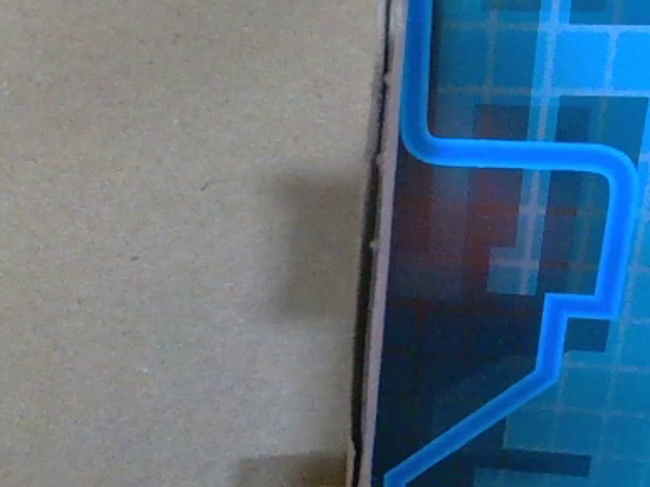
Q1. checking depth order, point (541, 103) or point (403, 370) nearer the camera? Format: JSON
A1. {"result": "point (541, 103)"}

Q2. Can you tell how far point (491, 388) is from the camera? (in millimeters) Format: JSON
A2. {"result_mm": 477}

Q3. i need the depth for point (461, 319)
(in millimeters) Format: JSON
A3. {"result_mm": 463}

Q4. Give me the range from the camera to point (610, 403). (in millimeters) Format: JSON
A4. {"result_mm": 463}

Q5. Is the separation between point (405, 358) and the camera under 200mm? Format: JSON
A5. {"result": false}

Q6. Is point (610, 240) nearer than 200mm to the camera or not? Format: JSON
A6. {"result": false}

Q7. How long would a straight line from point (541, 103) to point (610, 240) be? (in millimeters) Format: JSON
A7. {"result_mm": 102}

